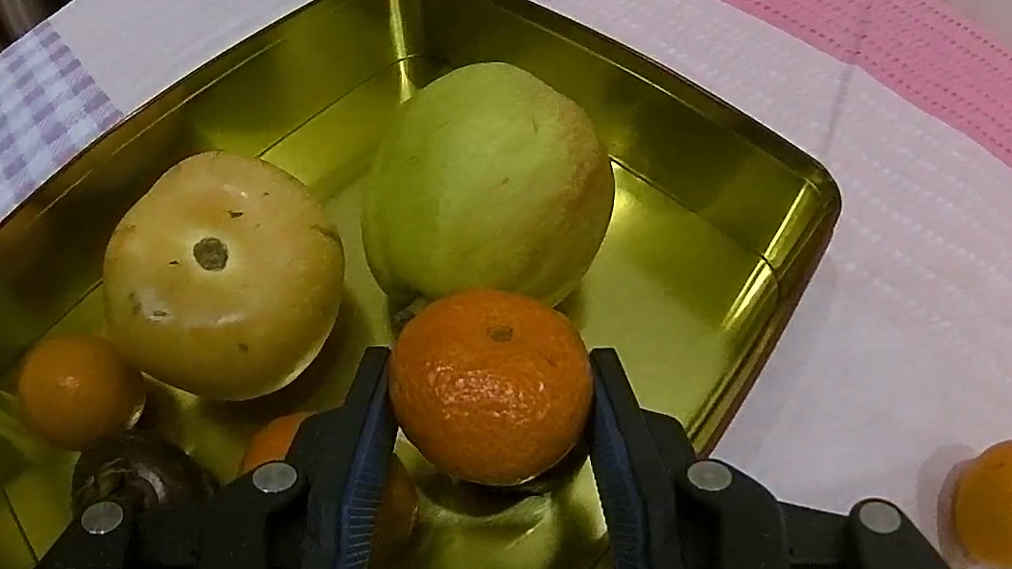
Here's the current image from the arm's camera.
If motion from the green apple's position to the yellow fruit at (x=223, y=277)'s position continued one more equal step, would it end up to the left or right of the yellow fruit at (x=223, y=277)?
left
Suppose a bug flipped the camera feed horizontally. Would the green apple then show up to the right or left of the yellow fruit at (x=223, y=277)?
left
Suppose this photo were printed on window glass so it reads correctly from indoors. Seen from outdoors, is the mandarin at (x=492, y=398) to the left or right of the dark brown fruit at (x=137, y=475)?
left
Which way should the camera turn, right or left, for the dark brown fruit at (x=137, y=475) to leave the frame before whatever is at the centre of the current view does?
right
